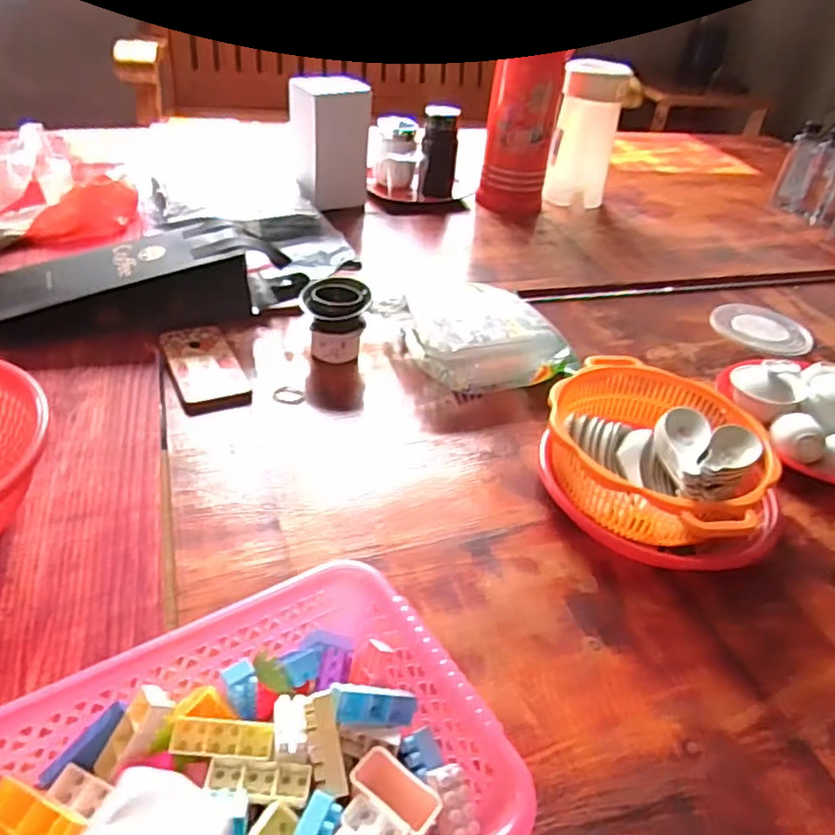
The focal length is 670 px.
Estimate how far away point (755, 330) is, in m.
0.996
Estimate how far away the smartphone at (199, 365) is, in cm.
80.0
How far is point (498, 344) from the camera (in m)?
0.829
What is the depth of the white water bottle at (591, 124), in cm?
130.9
